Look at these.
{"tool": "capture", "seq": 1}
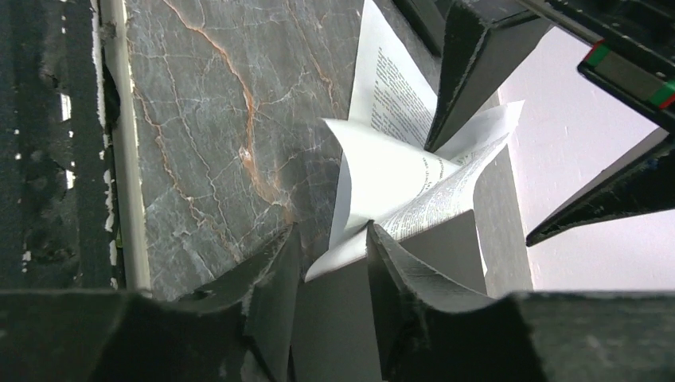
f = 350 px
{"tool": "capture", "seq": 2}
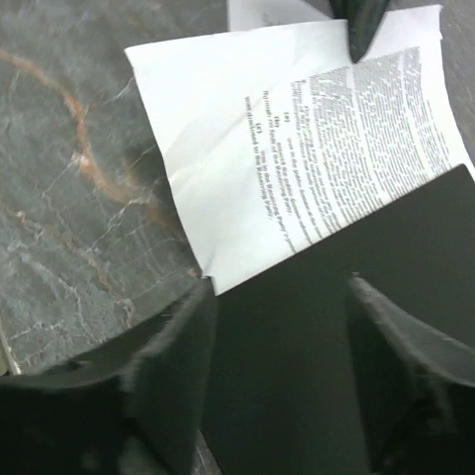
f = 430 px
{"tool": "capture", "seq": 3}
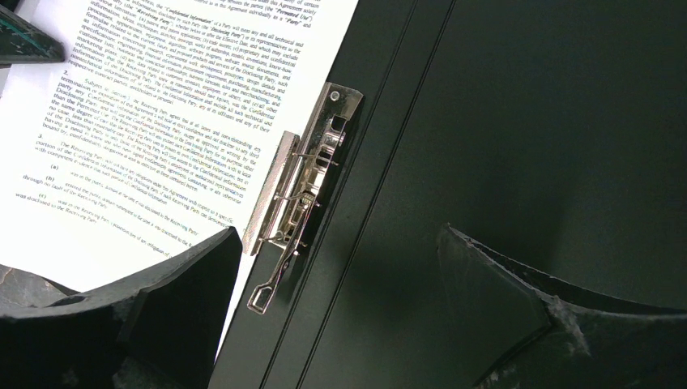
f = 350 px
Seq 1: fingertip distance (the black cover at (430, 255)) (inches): 6
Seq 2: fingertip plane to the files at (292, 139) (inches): 4
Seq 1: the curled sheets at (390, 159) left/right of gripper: right
